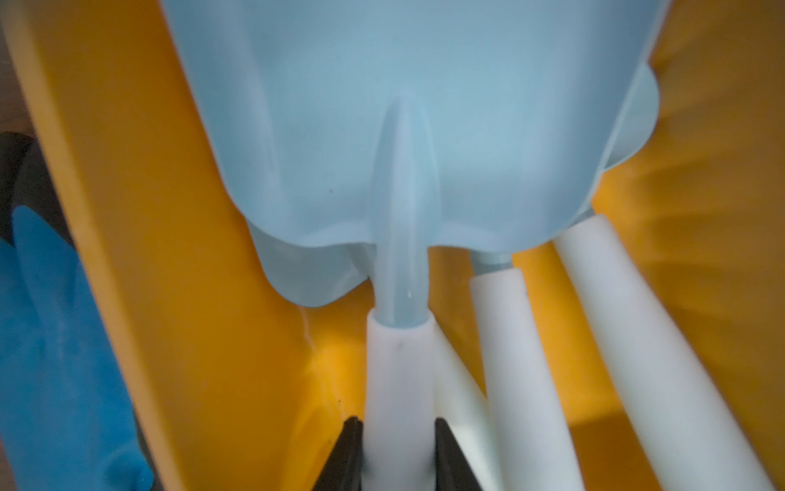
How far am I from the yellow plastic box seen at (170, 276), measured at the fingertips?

78 millimetres

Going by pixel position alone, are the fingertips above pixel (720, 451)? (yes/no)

yes

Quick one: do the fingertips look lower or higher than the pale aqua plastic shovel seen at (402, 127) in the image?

lower

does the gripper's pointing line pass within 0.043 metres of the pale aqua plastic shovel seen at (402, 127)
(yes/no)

no

